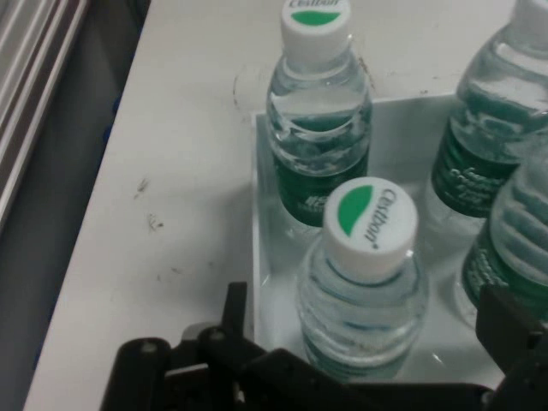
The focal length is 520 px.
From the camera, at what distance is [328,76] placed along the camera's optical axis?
248 mm

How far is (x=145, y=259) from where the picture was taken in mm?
392

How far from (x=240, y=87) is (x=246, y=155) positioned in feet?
0.249

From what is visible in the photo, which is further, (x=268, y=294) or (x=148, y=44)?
(x=148, y=44)

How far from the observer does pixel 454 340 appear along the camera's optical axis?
33.7 centimetres

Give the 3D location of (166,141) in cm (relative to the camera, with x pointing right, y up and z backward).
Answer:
(-9.3, 5.5, -44.7)

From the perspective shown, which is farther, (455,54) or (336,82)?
(455,54)

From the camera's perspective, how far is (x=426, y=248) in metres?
0.369

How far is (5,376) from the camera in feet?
1.403

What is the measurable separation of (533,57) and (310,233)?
7.00 inches

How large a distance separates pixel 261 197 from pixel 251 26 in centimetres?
23.4

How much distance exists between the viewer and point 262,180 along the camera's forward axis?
35.4 cm

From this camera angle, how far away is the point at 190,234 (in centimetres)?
39.9

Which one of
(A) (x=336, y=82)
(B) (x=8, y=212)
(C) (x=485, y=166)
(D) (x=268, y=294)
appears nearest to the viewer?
(A) (x=336, y=82)

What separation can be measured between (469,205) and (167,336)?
22.0 centimetres

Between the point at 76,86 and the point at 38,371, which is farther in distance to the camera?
the point at 76,86

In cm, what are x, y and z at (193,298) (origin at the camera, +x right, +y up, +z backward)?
(-5.9, -6.7, -37.2)

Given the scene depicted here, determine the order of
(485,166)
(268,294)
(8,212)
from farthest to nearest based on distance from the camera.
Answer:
(8,212)
(268,294)
(485,166)

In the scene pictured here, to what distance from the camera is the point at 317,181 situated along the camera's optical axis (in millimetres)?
308

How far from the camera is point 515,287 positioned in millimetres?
264

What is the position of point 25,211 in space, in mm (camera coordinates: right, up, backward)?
(-220, -5, -462)

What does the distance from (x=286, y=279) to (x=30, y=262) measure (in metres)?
0.242

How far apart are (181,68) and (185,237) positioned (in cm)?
17.8
